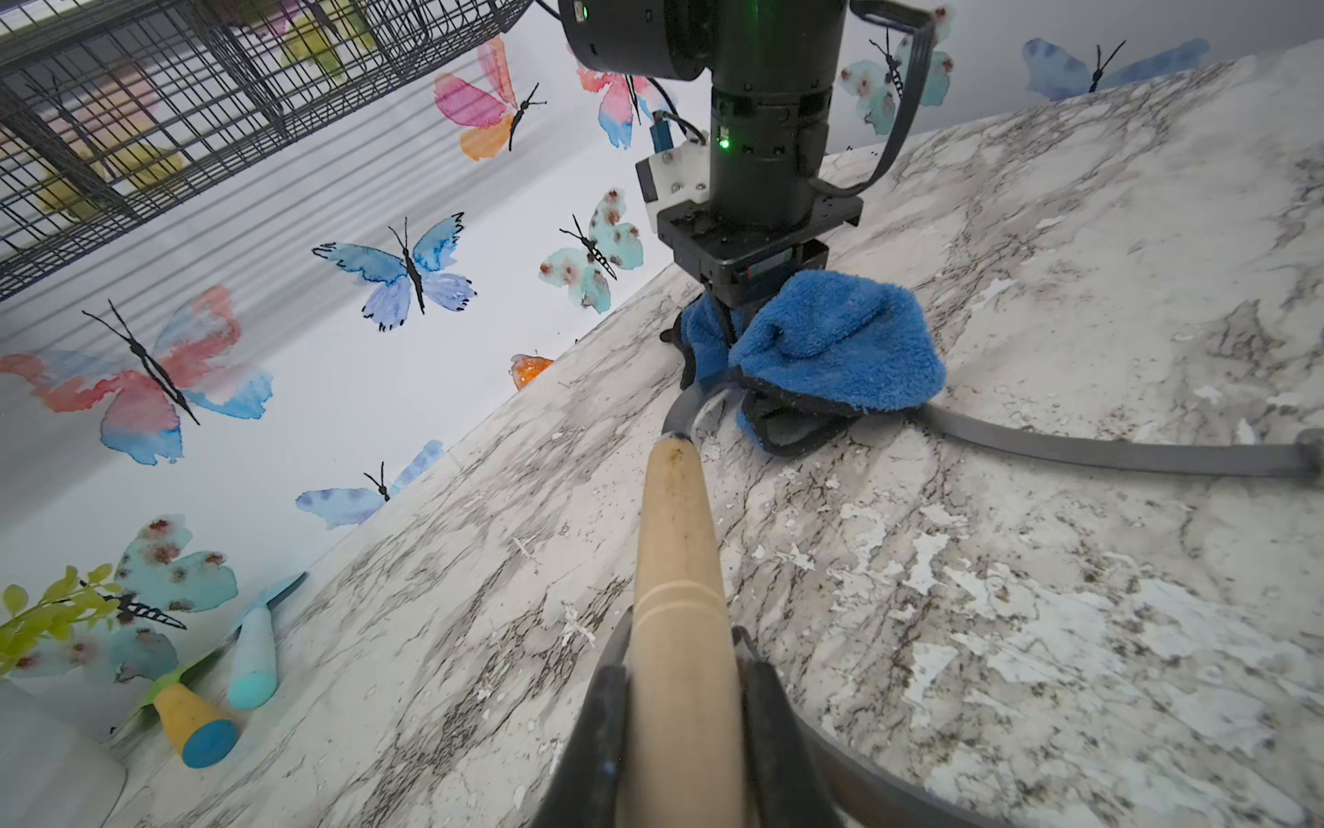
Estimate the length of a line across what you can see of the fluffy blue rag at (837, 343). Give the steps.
True size ~ 15.2 cm
Edge pixels: (686, 308), (944, 368)
Size in pixels = sqrt((944 - 686)**2 + (368 - 308)**2) = 265 px
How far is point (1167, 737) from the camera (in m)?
0.123
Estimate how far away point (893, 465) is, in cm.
22.4
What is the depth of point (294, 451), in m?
0.454
